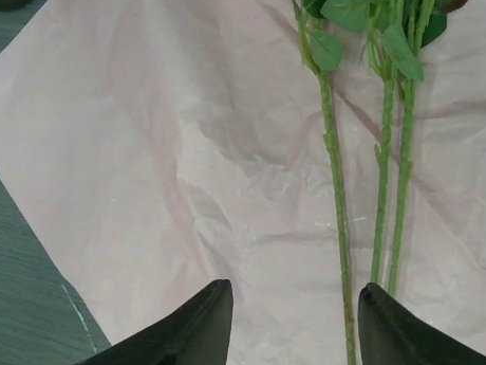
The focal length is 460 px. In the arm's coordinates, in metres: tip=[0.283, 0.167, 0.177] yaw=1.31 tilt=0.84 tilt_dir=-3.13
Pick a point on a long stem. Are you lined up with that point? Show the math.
Long stem: pixel (333, 146)
Where the gripper would land if it went straight down: (366, 244)
Offset right in the image ≈ -0.020 m
Offset up in the image ≈ 0.064 m
Image right, in the arm's axes = (cos(yaw), sin(yaw)) = (cos(1.31), sin(1.31)) = (0.258, 0.966)
Image up, in the arm's axes = (-sin(yaw), cos(yaw)) = (-0.966, 0.258)
Move = offset right × image right + offset up × image up = -0.020 × (0.258, 0.966) + 0.064 × (-0.966, 0.258) = (-0.067, -0.003) m
Target = tip + move = (0.283, 0.167) + (-0.067, -0.003) = (0.216, 0.164) m
Length of the move = √((-0.067)² + (-0.003)²) = 0.067 m
Lined up (within 0.02 m)? 0.067 ≥ 0.02, so no
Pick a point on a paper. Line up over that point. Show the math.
Paper: pixel (139, 116)
Where the gripper would land if it went straight down: (366, 244)
Offset right in the image ≈ -0.167 m
Offset up in the image ≈ 0.091 m
Image right, in the arm's axes = (cos(yaw), sin(yaw)) = (cos(1.31), sin(1.31)) = (0.258, 0.966)
Image up, in the arm's axes = (-sin(yaw), cos(yaw)) = (-0.966, 0.258)
Move = offset right × image right + offset up × image up = -0.167 × (0.258, 0.966) + 0.091 × (-0.966, 0.258) = (-0.131, -0.138) m
Target = tip + move = (0.283, 0.167) + (-0.131, -0.138) = (0.152, 0.029) m
Length of the move = √((-0.131)² + (-0.138)²) = 0.190 m
Already lined up (within 0.02 m)? 0.190 ≥ 0.02, so no
